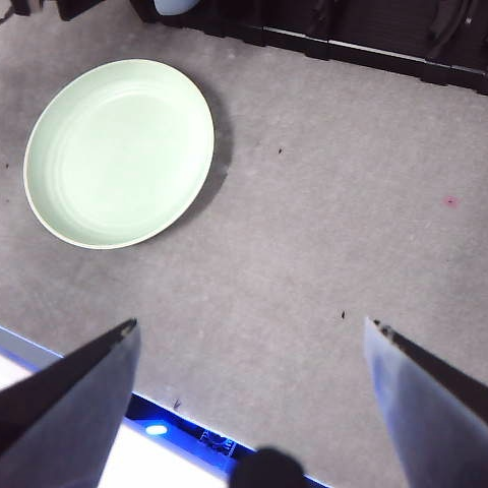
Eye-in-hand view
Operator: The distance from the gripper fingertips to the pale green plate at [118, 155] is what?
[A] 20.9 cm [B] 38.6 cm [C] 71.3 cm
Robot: [B]
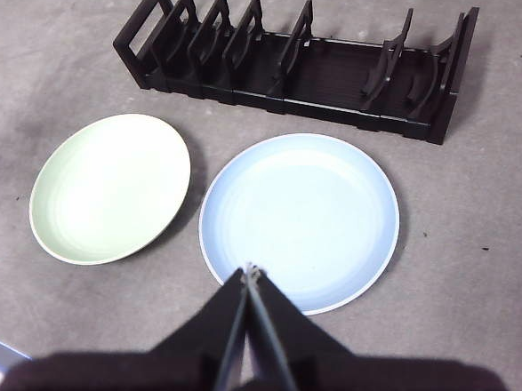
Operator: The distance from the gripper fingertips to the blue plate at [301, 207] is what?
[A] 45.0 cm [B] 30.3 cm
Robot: [B]
